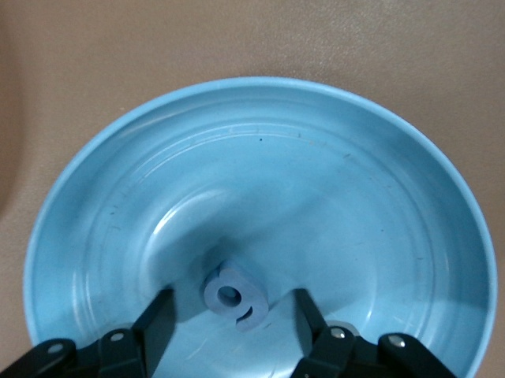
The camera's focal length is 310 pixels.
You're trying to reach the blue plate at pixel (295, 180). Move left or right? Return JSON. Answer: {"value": "right"}
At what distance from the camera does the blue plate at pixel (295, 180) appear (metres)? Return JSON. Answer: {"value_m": 0.137}
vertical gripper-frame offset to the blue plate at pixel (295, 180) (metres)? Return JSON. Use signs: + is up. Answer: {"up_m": 0.067}
